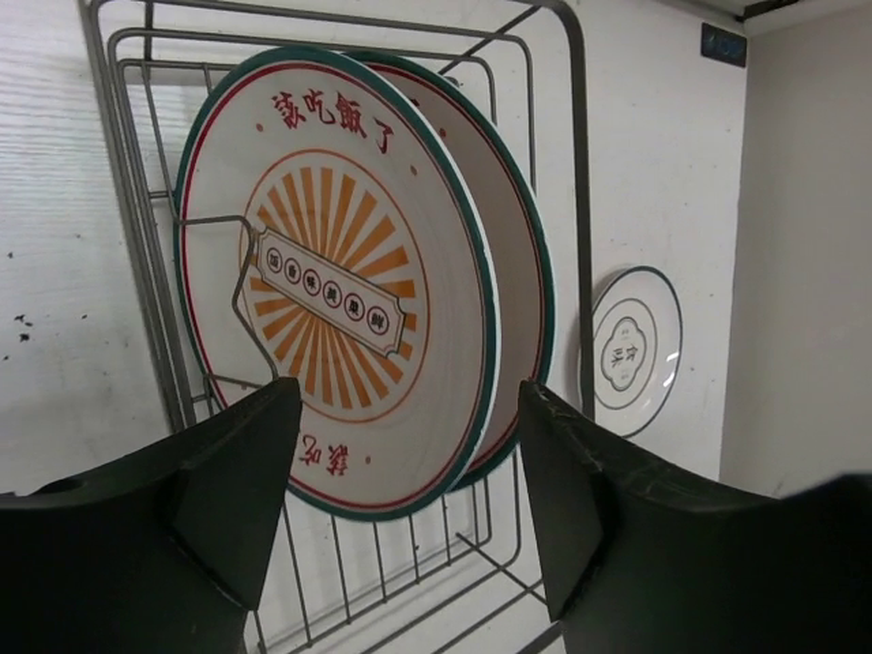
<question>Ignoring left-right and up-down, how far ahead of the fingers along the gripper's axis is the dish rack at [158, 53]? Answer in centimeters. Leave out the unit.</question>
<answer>20.5</answer>
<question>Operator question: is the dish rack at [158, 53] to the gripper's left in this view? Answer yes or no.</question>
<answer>yes</answer>
